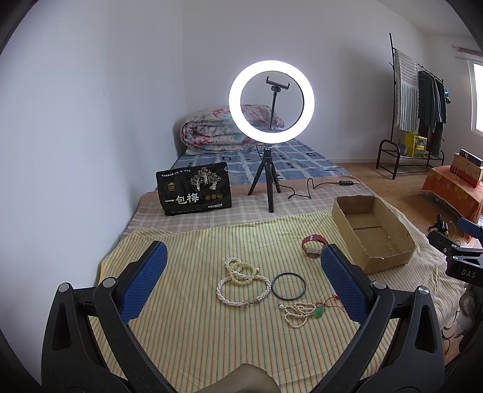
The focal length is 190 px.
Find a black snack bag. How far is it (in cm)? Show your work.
Position in the image: (190, 189)
Edges: (158, 194), (229, 184)
Size in pixels = √((229 − 158)² + (194 − 184)²) = 72 px
Physical size ≈ 23.4 cm
Distance from the camera = focal length × physical size / size in pixels = 190 × 23.4 / 72 = 61.8 cm
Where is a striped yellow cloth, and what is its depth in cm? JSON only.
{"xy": [196, 339], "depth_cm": 23.6}
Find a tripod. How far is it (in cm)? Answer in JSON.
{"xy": [267, 165], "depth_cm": 59.6}
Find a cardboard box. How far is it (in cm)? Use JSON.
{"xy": [378, 240], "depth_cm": 40.1}
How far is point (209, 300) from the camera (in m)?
0.313
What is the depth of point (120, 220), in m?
0.500
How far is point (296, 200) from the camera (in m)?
0.642
